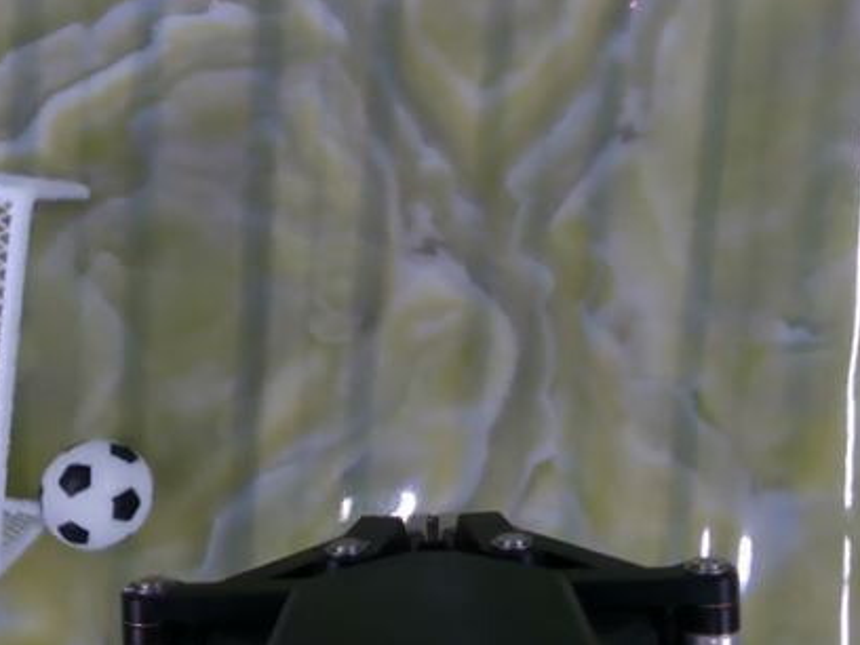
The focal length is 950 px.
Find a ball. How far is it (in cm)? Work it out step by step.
Pixel: (98, 475)
Opposite edges: (41, 495), (150, 495)
Apparent size = 150 − 41 = 109 px
Actual size ≈ 3.4 cm
Distance from the camera = focal length × actual size / apparent size = 950 × 3.4 / 109 = 29.6 cm
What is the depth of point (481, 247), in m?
0.340
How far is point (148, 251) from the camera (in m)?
0.332
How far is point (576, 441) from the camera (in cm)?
34.8
